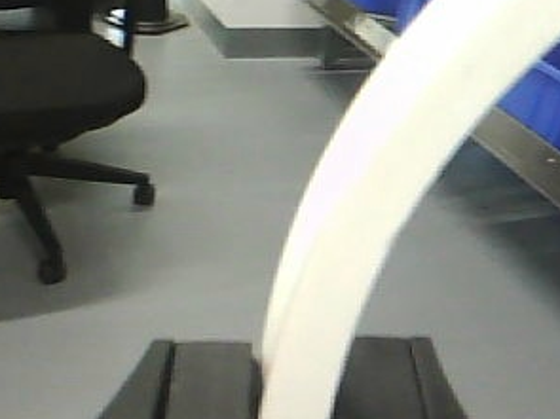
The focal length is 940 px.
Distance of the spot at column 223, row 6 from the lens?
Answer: 309.8 centimetres
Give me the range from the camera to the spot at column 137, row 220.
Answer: 219.2 centimetres
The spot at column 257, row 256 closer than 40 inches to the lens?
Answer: No
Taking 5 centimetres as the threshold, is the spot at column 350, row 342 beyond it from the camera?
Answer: Yes
